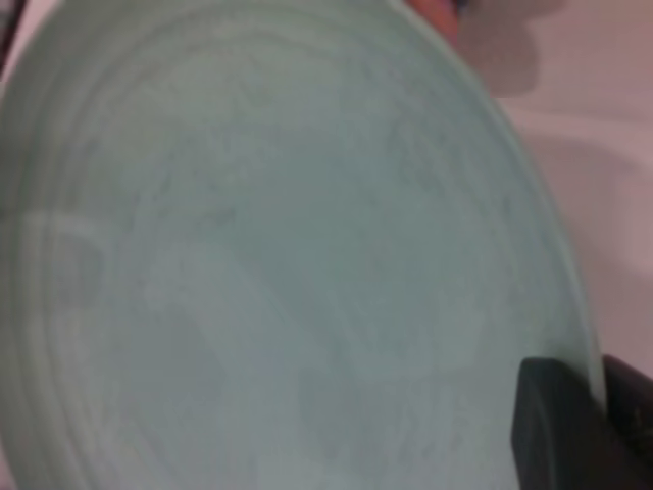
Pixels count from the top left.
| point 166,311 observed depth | 19 cm |
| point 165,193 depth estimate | 18 cm |
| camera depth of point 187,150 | 18 cm |
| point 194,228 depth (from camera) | 18 cm |
